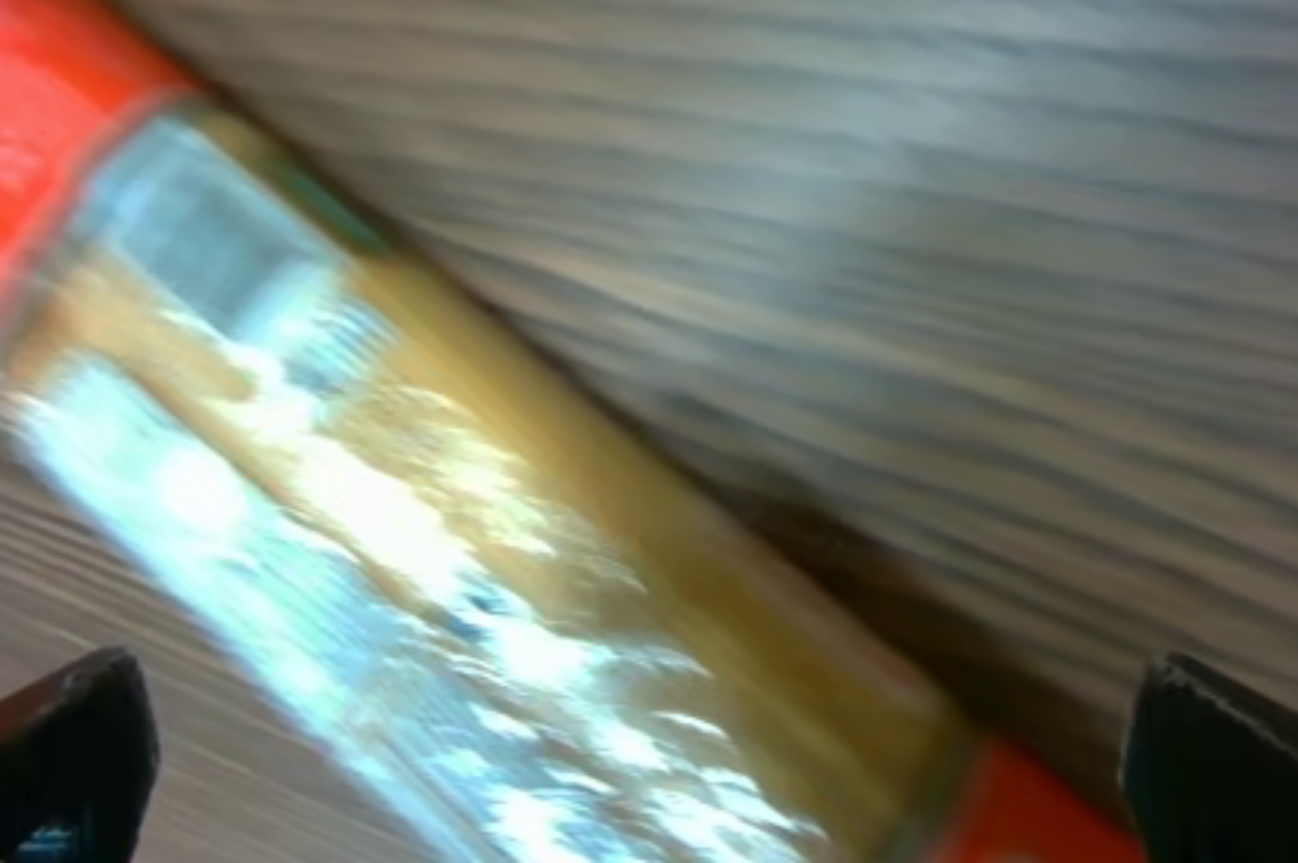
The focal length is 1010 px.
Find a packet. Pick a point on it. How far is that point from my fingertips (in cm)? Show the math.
Where the fingertips would meet: at (631, 707), depth ≈ 9.5 cm
Packet: at (563, 665), depth ≈ 16.4 cm
Ahead = object depth - fingertip depth = 16.4 - 9.5 = 6.9 cm
Right of the fingertips ≈ -1.1 cm
Down from the fingertips ≈ 1.9 cm
Distance = √(ahead² + right² + down²) = √(6.9² + (-1.1)² + 1.9²) = 7.2 cm
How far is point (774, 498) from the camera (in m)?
0.188
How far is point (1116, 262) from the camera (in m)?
0.168
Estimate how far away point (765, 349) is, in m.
0.186
